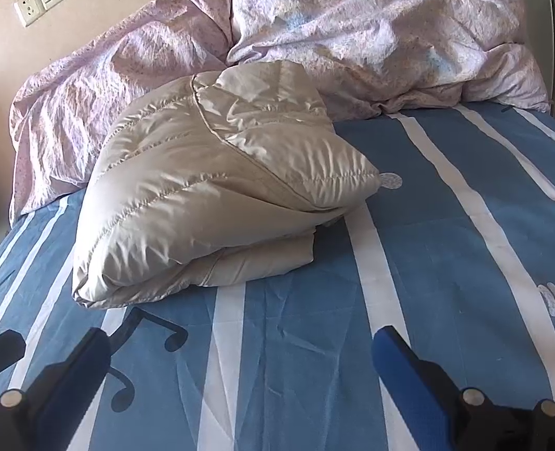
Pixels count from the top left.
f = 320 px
(1) Range to the point at (162, 373) in mm?
Solution: Roughly 234 millimetres
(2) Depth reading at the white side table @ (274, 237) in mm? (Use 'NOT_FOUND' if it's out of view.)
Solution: NOT_FOUND
(3) quick check: the sheet @ (451, 294) or the point at (134, 91) closer to cam? (Use 'NOT_FOUND' if it's out of view.)
Solution: The sheet @ (451, 294)
